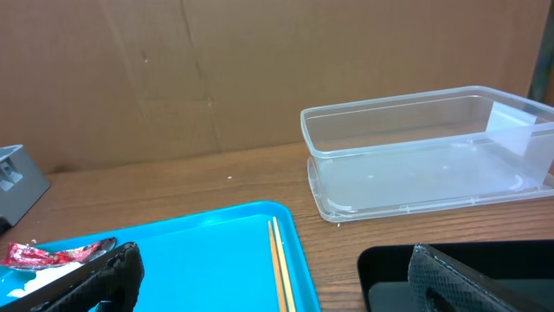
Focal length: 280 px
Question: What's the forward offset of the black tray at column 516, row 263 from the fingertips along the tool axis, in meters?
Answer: ~0.122 m

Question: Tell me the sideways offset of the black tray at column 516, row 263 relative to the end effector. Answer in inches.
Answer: Right by 8.7 in

